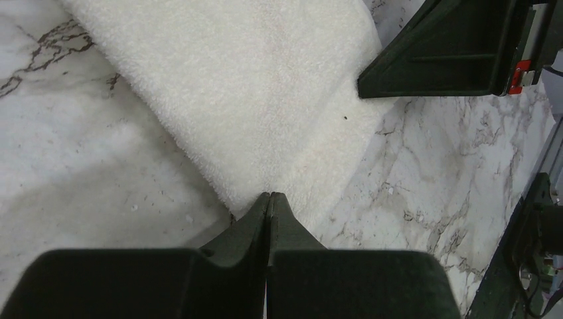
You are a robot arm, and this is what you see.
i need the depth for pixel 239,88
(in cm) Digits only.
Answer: 13.8
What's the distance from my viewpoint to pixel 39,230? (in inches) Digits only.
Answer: 4.0
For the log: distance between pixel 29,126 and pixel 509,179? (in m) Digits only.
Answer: 0.461
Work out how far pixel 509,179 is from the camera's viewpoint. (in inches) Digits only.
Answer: 14.3
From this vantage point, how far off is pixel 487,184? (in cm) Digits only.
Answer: 32.2
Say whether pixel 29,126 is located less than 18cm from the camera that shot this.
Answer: yes
